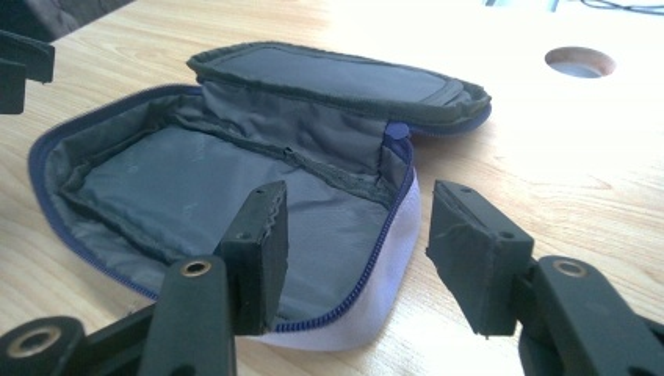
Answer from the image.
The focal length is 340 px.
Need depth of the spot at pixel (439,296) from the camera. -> About 6.3 inches from the camera.
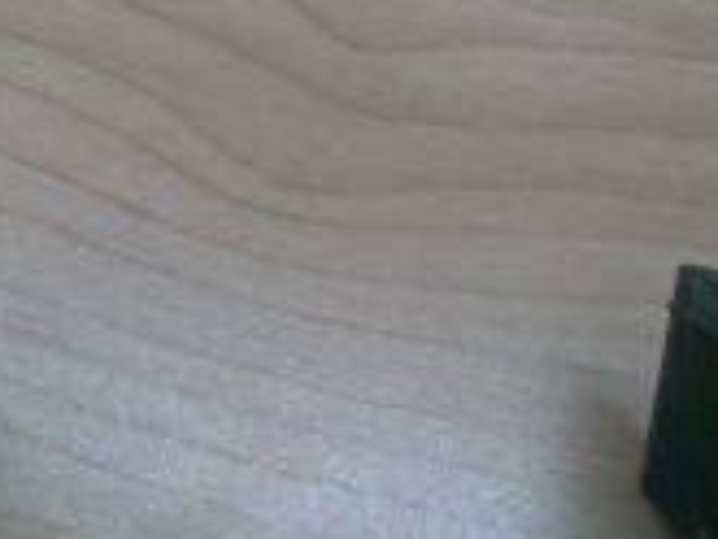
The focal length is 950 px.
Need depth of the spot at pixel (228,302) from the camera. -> About 4.3 inches from the camera.
